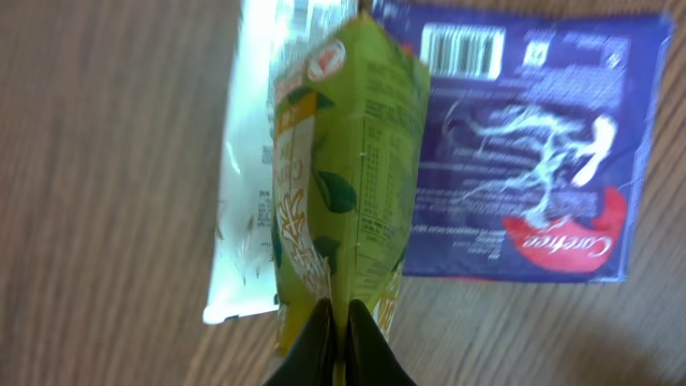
If this shot were displayed mirrored, like a selfie preview, is the purple pack on the right or left of the packet at pixel (354, 94)? -> Left.
If the image were spun a whole turn in its own plane, would the white barcode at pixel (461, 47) lie to the left or right of the packet at pixel (354, 94)? -> Right.
Compared with the spot now at the image centre, does the white barcode slip out of the picture later or earlier when the camera turns right? -> Later.
Should a rope on the purple pack be pulled leftwards to centre it in the frame? -> Yes.
